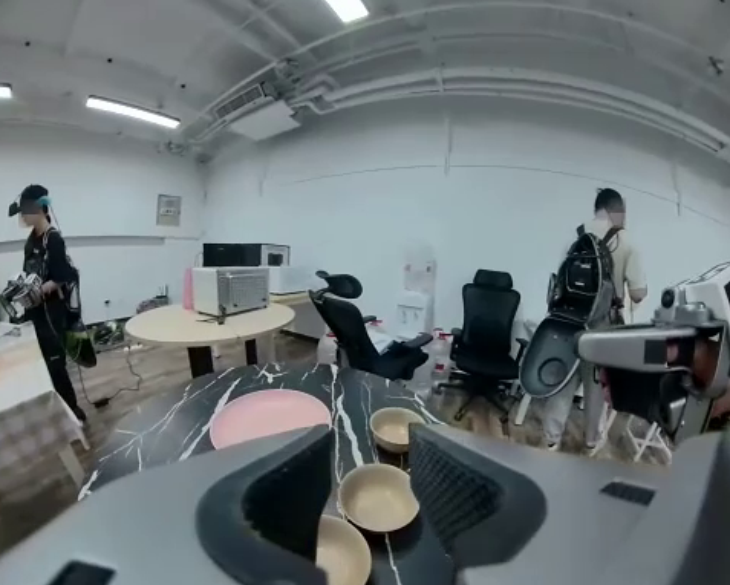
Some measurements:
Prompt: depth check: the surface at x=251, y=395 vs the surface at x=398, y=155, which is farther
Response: The surface at x=398, y=155.

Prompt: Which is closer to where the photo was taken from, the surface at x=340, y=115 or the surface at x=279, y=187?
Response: The surface at x=340, y=115.

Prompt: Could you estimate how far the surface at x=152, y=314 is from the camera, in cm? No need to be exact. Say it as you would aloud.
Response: One hundred eight centimetres.

